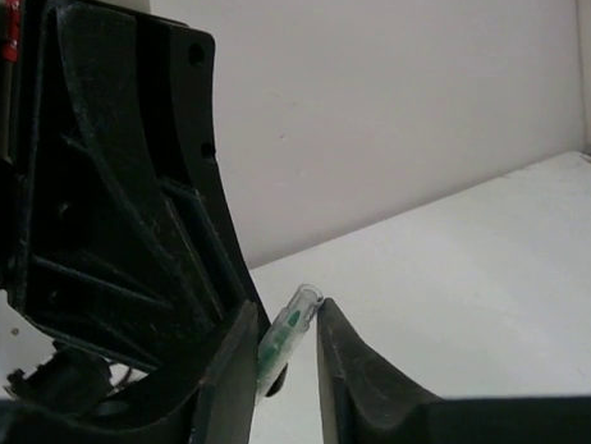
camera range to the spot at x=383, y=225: 31in
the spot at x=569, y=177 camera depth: 29in
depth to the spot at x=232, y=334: 4in
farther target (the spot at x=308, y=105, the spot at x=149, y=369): the spot at x=308, y=105
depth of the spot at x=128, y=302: 6in
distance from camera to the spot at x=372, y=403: 3in
